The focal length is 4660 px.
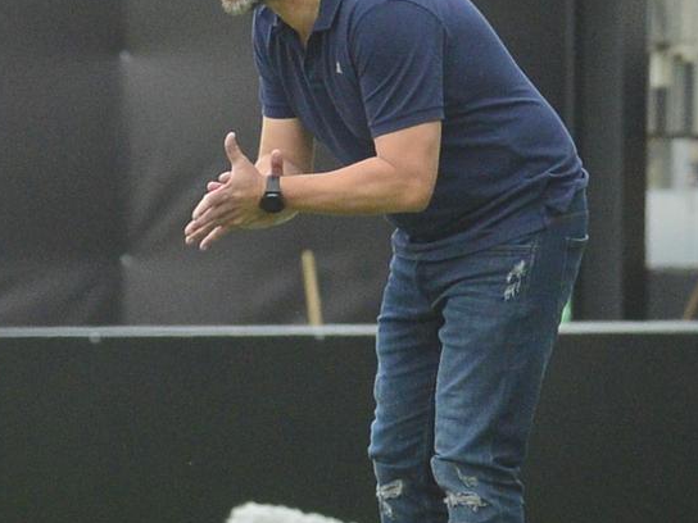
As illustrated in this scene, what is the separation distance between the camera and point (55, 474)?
1905 cm

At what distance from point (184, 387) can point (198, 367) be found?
0.35 feet

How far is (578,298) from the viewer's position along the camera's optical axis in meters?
21.5

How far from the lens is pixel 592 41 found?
21.4m

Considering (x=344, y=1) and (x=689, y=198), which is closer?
(x=344, y=1)

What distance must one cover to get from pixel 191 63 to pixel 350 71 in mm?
12773

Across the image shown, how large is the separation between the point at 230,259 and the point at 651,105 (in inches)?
182

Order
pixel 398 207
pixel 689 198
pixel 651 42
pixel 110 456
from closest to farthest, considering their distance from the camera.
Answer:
1. pixel 398 207
2. pixel 110 456
3. pixel 651 42
4. pixel 689 198

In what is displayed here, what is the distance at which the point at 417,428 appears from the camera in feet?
29.5

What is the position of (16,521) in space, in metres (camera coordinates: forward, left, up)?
(19.01, 1.36, -1.06)

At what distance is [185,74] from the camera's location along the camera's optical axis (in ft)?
69.9

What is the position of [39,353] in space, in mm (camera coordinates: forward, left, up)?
(19118, 1269, -376)

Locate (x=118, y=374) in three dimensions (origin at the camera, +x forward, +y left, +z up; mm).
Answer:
(19128, 944, -466)

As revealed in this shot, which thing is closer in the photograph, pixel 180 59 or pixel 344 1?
pixel 344 1

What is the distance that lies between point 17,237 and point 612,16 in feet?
9.45

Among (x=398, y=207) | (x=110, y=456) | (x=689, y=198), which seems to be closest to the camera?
(x=398, y=207)

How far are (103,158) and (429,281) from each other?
12.4 metres

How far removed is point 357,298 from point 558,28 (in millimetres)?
1549

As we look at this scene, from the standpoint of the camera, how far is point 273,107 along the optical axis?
934 centimetres

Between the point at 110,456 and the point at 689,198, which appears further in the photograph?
the point at 689,198

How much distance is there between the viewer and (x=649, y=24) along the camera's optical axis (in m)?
21.8

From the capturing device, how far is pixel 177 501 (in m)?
19.1

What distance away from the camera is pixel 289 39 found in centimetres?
884
